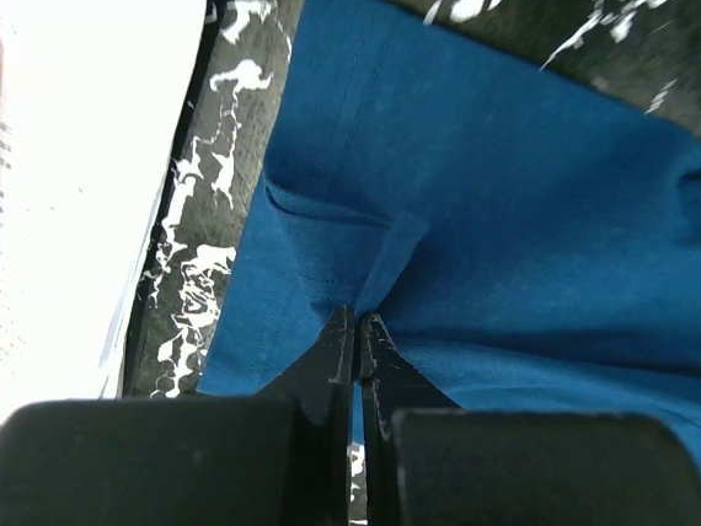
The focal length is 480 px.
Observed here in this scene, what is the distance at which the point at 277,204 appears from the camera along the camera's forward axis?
162 millimetres

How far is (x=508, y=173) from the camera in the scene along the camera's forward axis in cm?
15.5

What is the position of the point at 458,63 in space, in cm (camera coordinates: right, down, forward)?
(3.3, -6.1, 14.5)

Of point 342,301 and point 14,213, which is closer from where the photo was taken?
point 342,301

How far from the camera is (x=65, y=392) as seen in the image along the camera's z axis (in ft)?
0.877

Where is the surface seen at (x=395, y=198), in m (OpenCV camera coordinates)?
(0.015, -0.022, 0.160)

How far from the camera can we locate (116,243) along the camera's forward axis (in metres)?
0.209

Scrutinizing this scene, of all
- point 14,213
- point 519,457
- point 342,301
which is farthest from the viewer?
point 14,213

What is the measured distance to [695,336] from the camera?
0.533 feet

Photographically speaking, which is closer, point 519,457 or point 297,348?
point 519,457

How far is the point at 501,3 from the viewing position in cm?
14.2

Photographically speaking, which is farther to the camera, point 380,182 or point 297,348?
point 297,348

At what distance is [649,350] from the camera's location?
0.167m

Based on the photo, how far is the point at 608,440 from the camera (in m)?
0.032

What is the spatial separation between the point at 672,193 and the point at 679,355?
6.1cm

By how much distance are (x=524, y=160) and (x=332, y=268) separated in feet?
0.237

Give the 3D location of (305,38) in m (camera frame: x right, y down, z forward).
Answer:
(-0.014, -0.069, 0.147)

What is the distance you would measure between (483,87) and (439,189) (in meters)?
0.034

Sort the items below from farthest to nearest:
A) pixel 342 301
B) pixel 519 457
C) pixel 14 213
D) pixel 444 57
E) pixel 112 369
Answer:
pixel 112 369, pixel 14 213, pixel 342 301, pixel 444 57, pixel 519 457

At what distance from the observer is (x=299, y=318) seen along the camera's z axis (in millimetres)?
181

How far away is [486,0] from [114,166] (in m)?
0.149

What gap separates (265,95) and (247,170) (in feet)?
0.097

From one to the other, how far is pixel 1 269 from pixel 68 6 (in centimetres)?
13.5
